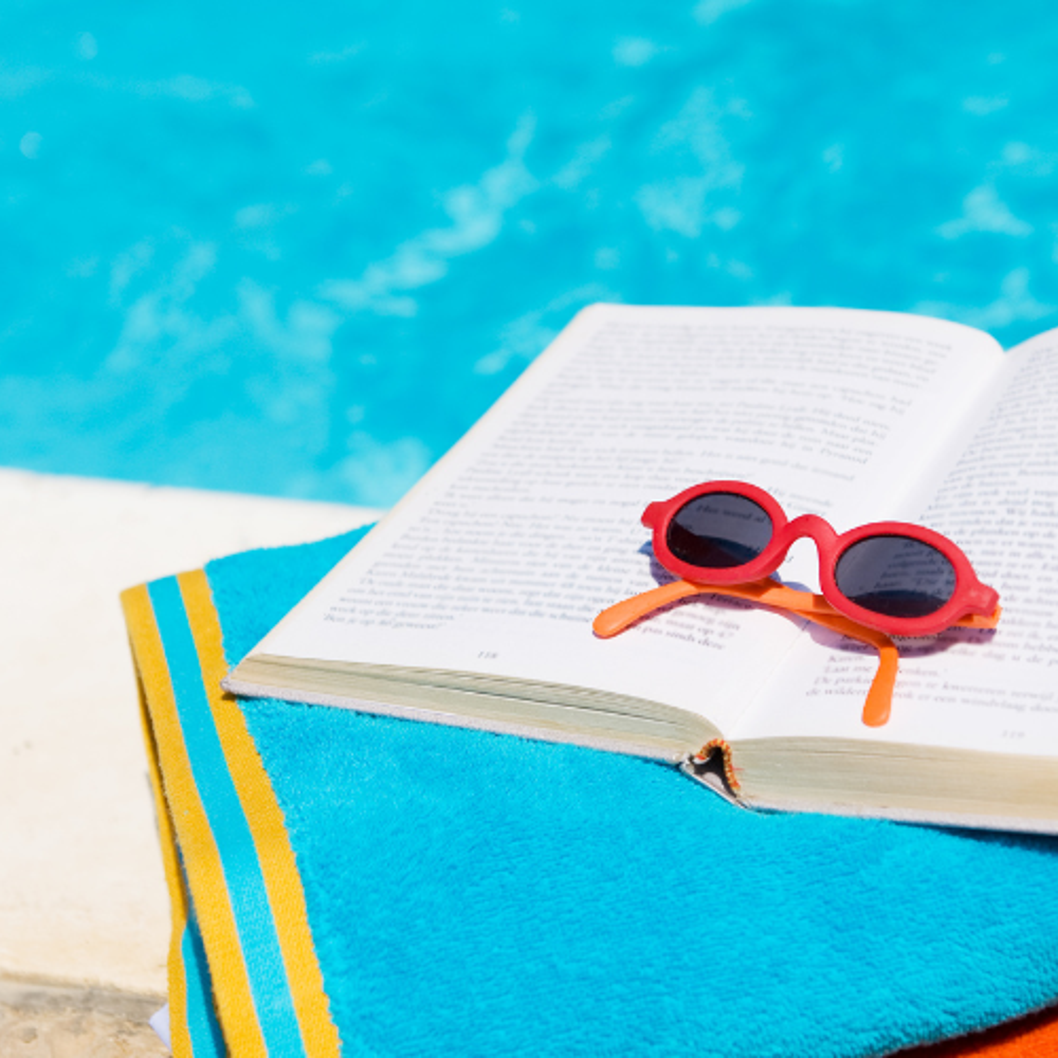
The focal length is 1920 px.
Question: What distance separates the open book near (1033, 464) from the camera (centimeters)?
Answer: 61.9 cm.

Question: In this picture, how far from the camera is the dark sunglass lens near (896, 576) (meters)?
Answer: 0.565 m.

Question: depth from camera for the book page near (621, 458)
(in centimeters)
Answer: 68.0 cm.

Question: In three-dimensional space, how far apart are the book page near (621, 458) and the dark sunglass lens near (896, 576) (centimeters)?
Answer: 14.5 cm.

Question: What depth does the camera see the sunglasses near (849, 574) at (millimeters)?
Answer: 573 mm.

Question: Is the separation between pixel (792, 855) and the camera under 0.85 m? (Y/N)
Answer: Y.

